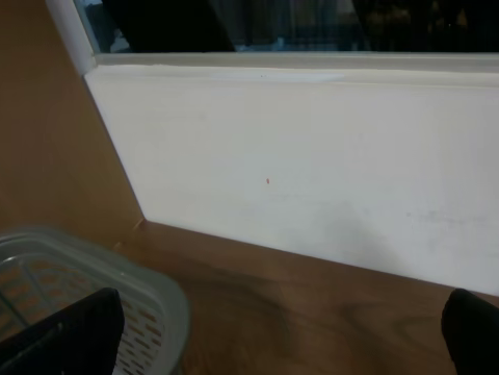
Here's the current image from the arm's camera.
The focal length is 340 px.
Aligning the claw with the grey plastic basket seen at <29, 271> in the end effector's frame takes 292 millimeters to the left and 187 millimeters down.
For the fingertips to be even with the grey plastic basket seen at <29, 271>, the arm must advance 236 millimeters.
